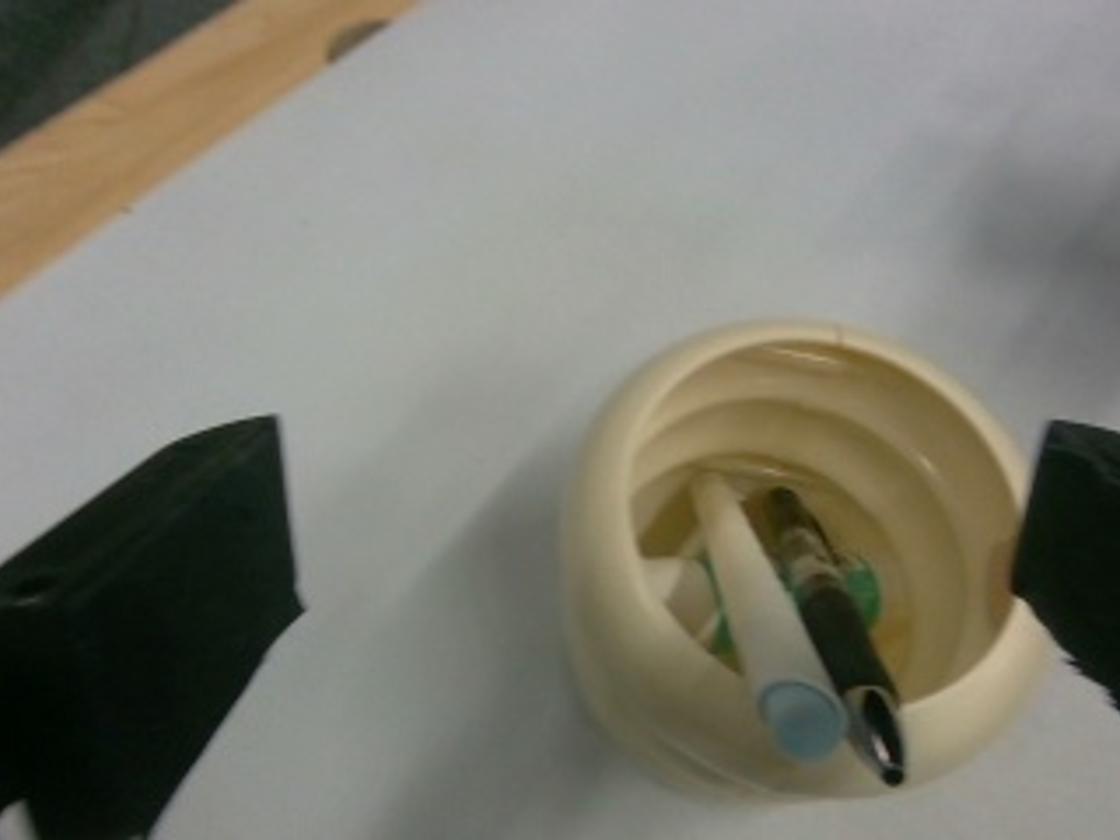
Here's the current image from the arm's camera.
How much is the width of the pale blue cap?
Probably around 12mm.
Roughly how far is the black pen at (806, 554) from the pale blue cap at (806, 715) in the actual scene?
Roughly 68mm.
